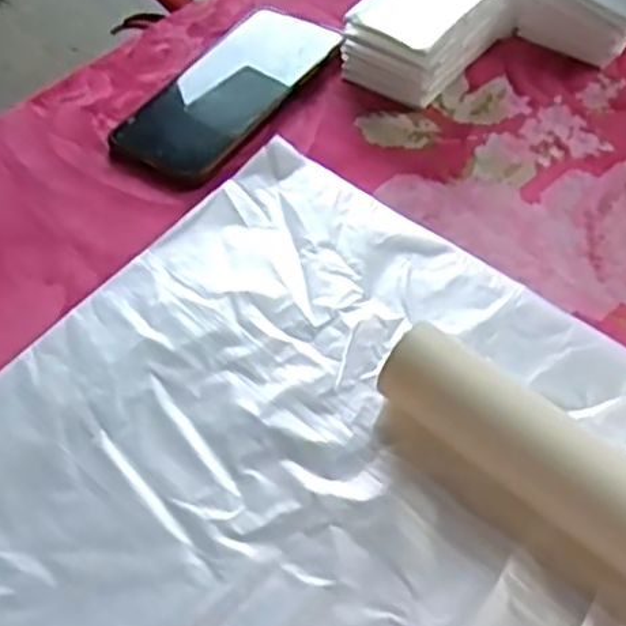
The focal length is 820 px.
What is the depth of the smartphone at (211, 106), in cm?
53.1
